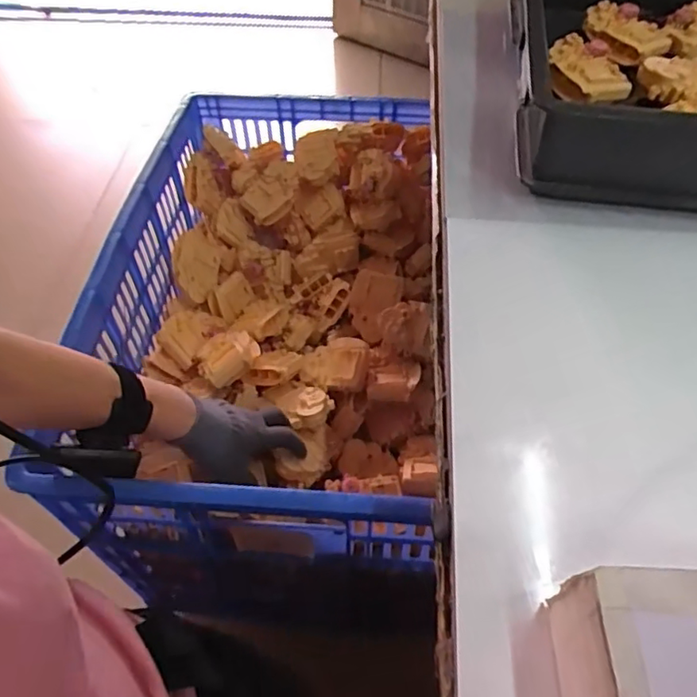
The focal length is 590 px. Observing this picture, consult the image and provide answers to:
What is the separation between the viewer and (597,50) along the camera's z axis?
599 mm

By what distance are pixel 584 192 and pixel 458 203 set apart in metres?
0.112

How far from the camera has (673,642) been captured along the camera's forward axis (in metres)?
0.246

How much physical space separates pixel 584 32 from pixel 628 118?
0.812 ft

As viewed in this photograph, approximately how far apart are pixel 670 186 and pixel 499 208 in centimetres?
14.1

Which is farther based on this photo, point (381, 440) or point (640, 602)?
point (381, 440)

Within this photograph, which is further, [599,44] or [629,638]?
[599,44]

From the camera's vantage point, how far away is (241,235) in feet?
2.877

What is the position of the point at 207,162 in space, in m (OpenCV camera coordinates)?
(-0.208, -0.274, 0.869)

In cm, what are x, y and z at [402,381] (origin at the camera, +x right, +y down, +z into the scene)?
(6.6, 4.0, 71.7)

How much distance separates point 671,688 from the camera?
0.237 meters

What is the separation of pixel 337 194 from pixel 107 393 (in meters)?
0.512

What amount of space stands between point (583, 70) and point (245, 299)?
0.482m

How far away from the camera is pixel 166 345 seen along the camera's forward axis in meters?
0.721

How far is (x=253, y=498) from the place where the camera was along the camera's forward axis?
49.2cm

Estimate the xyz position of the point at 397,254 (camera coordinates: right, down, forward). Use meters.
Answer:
(0.070, -0.134, 0.841)

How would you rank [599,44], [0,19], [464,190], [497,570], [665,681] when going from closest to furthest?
[665,681] < [497,570] < [464,190] < [599,44] < [0,19]

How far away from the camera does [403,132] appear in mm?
840

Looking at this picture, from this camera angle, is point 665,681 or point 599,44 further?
point 599,44

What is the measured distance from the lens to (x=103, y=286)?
0.657m

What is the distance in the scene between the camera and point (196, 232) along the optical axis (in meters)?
0.831

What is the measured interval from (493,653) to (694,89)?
0.557m

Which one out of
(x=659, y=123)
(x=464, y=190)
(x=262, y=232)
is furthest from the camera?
(x=262, y=232)
